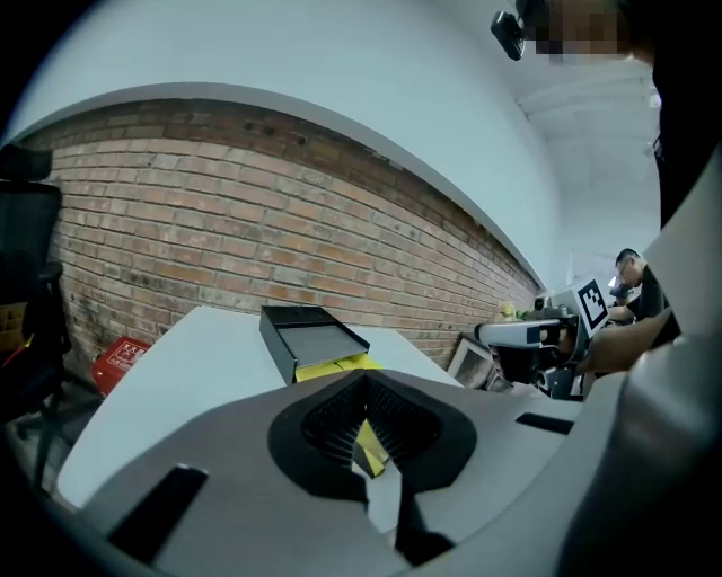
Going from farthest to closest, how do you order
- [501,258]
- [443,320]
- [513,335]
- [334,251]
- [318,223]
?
[501,258] > [443,320] > [334,251] > [318,223] > [513,335]

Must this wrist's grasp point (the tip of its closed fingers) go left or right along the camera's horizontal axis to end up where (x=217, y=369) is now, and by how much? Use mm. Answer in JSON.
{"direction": "left", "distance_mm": 299}

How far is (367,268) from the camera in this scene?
2.198ft

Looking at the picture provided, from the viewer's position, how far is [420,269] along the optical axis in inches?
30.63

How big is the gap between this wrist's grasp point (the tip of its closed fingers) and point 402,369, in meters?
0.435

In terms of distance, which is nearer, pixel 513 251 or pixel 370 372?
pixel 370 372

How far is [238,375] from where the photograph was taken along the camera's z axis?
0.273 meters

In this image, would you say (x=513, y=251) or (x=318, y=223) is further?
(x=513, y=251)

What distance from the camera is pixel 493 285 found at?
1116 mm

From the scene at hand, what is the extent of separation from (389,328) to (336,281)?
0.353m

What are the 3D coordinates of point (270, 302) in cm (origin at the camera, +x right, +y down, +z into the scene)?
(-32.1, 5.2, 55.2)

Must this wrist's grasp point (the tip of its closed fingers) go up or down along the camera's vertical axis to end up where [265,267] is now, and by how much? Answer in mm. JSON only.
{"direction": "up", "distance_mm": 120}

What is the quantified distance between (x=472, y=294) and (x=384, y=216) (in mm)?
806

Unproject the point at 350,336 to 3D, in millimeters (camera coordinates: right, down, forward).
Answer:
(-33, 137, 465)

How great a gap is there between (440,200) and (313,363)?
857mm

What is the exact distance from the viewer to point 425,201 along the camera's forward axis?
2.299ft

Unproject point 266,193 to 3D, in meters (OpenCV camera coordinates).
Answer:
(-0.306, -0.304, 0.465)

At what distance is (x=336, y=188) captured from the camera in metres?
0.548

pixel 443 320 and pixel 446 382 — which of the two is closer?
pixel 446 382

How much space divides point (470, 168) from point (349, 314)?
844 mm

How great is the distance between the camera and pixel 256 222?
476 mm

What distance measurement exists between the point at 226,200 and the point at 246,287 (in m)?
0.296

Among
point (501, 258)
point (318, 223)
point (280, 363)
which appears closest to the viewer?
point (280, 363)

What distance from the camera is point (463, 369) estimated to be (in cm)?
125.1

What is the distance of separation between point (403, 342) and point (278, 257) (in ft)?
1.895

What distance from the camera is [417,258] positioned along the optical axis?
0.757 meters

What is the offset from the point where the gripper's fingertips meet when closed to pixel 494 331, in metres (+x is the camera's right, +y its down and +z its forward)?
(0.150, -0.001, 0.060)
